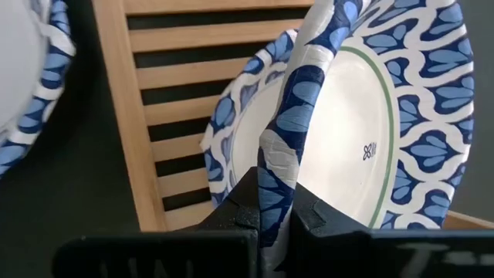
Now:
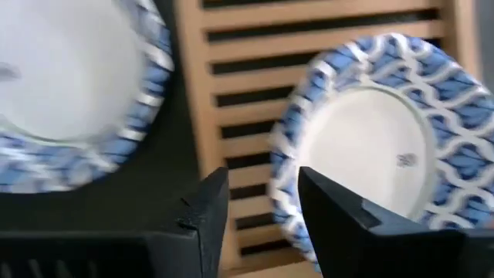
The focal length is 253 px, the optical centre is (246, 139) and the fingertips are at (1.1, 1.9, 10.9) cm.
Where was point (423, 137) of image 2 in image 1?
[388, 122]
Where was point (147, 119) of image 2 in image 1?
[42, 116]
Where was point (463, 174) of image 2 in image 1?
[424, 163]
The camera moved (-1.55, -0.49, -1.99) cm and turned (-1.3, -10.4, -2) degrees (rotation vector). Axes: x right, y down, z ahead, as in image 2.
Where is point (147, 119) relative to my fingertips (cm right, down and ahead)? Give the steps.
Same point in image 1: (42, 116)
Lens distortion: small
Corrected for the turn = (42, 116) rotated by (1.3, 10.4, 2) degrees = (109, 108)
Disparity in x = 109 − 147 = -38 px
Pixels from centre = 109 − 246 = -137 px
Depth = (focal length × move right − pixels from centre × move ahead) ÷ disparity = (253 × (-1.55) − (-137) × (-1.99)) ÷ (-38) = (-392.15 − 272.63) ÷ (-38) = -664.78 ÷ (-38) = 17.5 cm
Right of the camera = (x − centre x) × depth ÷ focal length = (147 − 246) × 17.5 ÷ 253 = -6.8 cm
Down from the camera = (y − centre y) × depth ÷ focal length = (119 − 139) × 17.5 ÷ 253 = -1.4 cm
From the fingertips = (right, down, depth) − fingertips = (-6.8, -1.4, 17.5) − (1.1, 1.9, 10.9) = (-7.9, -3.3, 6.6) cm
Would closing now pinch that exact spot? no
